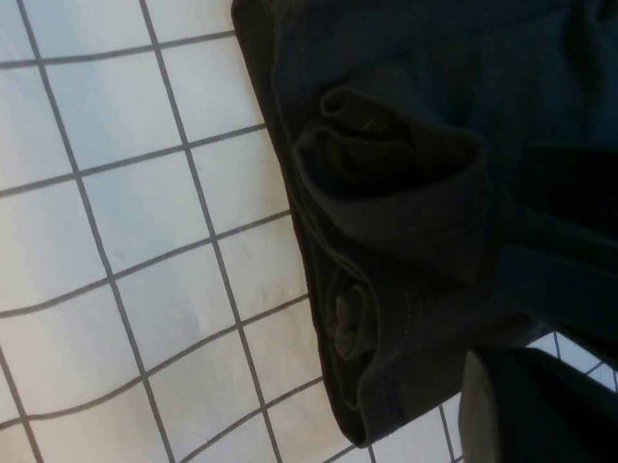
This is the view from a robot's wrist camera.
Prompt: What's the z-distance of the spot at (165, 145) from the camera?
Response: Depth: 21.9cm.

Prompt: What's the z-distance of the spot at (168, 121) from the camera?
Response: Depth: 21.9cm.

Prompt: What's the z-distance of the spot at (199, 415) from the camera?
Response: Depth: 24.0cm.

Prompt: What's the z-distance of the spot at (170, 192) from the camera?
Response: Depth: 22.1cm.

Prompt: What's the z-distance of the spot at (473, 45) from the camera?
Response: Depth: 29.8cm.

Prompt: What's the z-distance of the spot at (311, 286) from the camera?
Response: Depth: 25.9cm.

